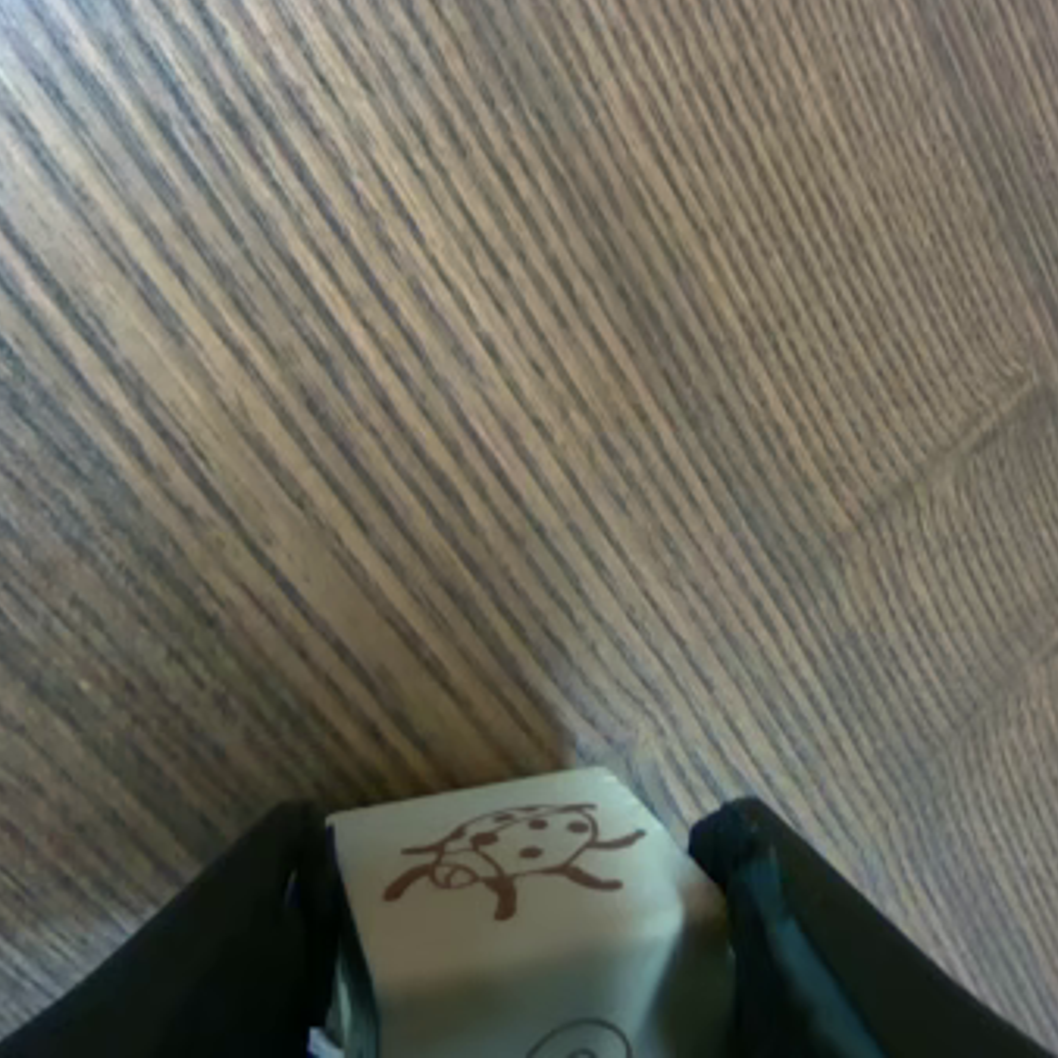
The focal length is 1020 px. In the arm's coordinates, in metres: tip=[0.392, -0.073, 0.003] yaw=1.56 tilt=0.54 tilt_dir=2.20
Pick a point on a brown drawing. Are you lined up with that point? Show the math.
Brown drawing: at (514, 843)
Where the gripper would land: (519, 856)
Gap right in the image ≈ -0.002 m
Gap up in the image ≈ 0.003 m
Image right, in the arm's axes = (cos(yaw), sin(yaw)) = (cos(1.56), sin(1.56)) = (0.011, 1.000)
Image up, in the arm's axes = (-sin(yaw), cos(yaw)) = (-1.000, 0.011)
Move = gap right * image right + gap up * image up = -0.002 * (0.011, 1.000) + 0.003 * (-1.000, 0.011) = (-0.003, -0.002) m
Goal = tip + move = (0.392, -0.073) + (-0.003, -0.002) = (0.389, -0.075) m
Distance to move = sqrt((-0.003)^2 + (-0.002)^2) = 0.004 m
Lined up (within 0.02 m)? 0.004 < 0.02, so yes
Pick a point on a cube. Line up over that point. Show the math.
Cube: at (536, 937)
Where the gripper would land: (519, 856)
Gap right in the image ≈ -0.006 m
Gap up in the image ≈ 0.002 m
Image right, in the arm's axes = (cos(yaw), sin(yaw)) = (cos(1.56), sin(1.56)) = (0.011, 1.000)
Image up, in the arm's axes = (-sin(yaw), cos(yaw)) = (-1.000, 0.011)
Move = gap right * image right + gap up * image up = -0.006 * (0.011, 1.000) + 0.002 * (-1.000, 0.011) = (-0.002, -0.006) m
Goal = tip + move = (0.392, -0.073) + (-0.002, -0.006) = (0.390, -0.079) m
Distance to move = sqrt((-0.002)^2 + (-0.006)^2) = 0.006 m
Lined up already (within 0.02 m)? 0.006 < 0.02, so yes
